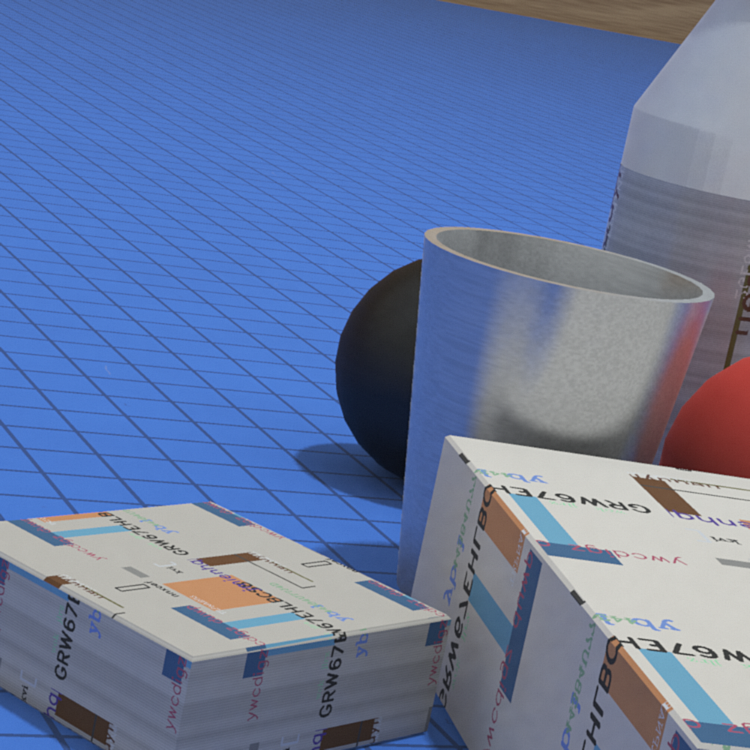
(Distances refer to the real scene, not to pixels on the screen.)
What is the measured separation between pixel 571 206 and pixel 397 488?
766mm

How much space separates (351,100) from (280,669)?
4.542 feet

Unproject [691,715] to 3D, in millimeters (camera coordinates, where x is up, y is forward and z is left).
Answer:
(-58, 393, -54)

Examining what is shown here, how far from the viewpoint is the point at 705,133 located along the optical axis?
0.678m

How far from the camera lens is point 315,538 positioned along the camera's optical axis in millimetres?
636

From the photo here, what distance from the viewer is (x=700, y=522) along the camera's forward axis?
523 mm

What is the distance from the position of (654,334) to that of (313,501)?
5.67 inches

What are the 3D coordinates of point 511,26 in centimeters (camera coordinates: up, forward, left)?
(49.5, 327.6, -19.4)

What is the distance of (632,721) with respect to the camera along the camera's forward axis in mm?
410

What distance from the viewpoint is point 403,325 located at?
680 mm

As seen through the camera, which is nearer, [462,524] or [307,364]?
[462,524]

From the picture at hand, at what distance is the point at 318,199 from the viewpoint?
49.71 inches

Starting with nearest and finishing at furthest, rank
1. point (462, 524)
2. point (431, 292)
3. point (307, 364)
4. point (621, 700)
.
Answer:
point (621, 700), point (462, 524), point (431, 292), point (307, 364)

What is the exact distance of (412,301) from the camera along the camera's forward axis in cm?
68.3

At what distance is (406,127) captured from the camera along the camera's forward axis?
5.604 feet

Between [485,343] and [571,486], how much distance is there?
53 mm

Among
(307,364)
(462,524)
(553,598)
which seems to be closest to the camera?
(553,598)

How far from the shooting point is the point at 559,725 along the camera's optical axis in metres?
0.447

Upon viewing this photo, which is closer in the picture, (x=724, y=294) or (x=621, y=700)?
(x=621, y=700)

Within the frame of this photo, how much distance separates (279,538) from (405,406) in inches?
6.00

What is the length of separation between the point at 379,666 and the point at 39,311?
389mm

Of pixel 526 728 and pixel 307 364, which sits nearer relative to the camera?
pixel 526 728

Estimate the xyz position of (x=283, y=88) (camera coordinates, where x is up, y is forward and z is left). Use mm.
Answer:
(224, 1800, 72)
